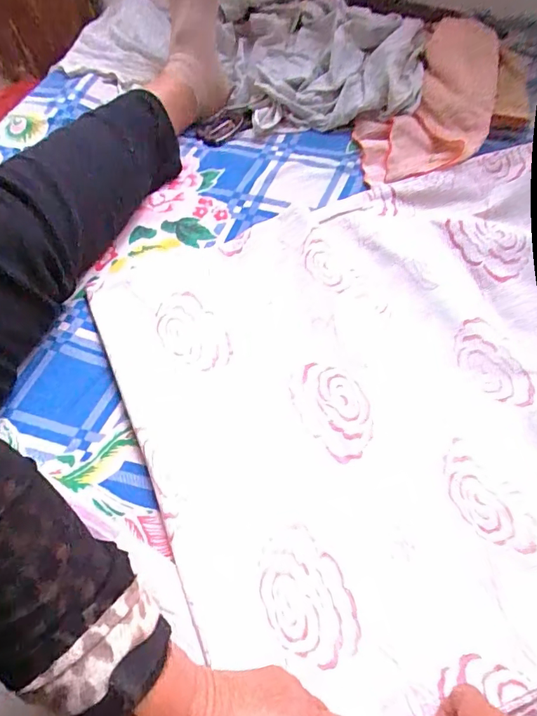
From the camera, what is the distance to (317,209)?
0.581m

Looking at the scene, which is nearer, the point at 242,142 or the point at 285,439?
the point at 285,439

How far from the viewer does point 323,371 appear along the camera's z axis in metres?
0.465

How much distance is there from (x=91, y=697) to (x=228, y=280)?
0.382 metres

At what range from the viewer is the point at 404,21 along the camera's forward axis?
28.46 inches

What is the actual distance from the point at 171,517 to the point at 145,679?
132 mm

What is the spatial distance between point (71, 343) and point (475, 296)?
42.9 centimetres

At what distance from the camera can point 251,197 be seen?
0.601 metres

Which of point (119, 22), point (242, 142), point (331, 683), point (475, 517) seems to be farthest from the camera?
point (119, 22)

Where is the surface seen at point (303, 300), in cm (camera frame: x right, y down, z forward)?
(3.6, -6.1, 50.3)

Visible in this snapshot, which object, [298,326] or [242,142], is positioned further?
[242,142]

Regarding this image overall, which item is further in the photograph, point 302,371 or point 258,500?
point 302,371

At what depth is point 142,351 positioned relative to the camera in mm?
472

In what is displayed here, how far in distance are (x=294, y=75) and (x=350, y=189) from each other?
0.733 ft

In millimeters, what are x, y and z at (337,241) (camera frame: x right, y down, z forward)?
(78, -133, 543)

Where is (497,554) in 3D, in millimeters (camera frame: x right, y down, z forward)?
(180, 154, 375)

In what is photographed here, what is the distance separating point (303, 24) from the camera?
74.2 cm

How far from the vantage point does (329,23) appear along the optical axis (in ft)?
2.414

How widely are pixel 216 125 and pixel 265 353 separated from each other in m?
0.386

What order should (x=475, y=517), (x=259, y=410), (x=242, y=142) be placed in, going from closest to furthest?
(x=475, y=517) → (x=259, y=410) → (x=242, y=142)

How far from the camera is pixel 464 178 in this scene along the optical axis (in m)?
0.601

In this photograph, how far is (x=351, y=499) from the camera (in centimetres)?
40.5

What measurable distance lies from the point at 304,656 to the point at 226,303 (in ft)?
1.069
